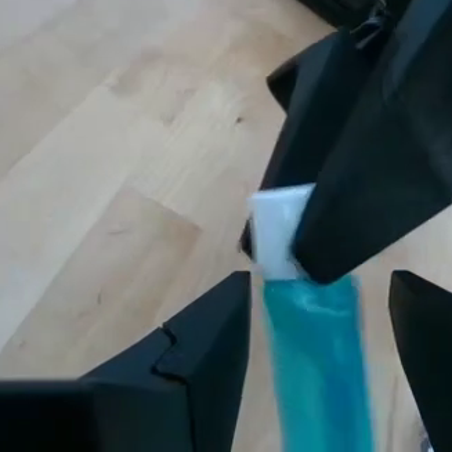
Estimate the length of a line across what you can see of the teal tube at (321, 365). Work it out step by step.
Physical size ≈ 2.0 cm
Edge pixels: (273, 370), (364, 361)
Size in pixels = √((364 − 273)² + (370 − 361)²) = 91 px
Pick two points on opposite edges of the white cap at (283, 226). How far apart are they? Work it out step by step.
Physical size ≈ 1.9 cm
Edge pixels: (281, 189), (287, 280)
Size in pixels = √((287 − 281)² + (280 − 189)²) = 91 px
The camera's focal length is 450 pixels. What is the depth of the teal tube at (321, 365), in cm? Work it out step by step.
Distance from the camera = focal length × physical size ÷ size in pixels = 450 × 2.0 ÷ 91 = 9.9 cm
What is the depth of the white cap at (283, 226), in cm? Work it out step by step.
Distance from the camera = focal length × physical size ÷ size in pixels = 450 × 1.9 ÷ 91 = 9.4 cm
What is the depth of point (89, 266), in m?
0.207
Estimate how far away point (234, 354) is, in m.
0.084
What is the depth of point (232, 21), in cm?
36.0
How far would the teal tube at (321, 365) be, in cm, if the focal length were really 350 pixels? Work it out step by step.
Distance from the camera = focal length × physical size ÷ size in pixels = 350 × 2.0 ÷ 91 = 7.7 cm
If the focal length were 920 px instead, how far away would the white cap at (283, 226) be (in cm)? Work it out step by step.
Distance from the camera = focal length × physical size ÷ size in pixels = 920 × 1.9 ÷ 91 = 19.2 cm
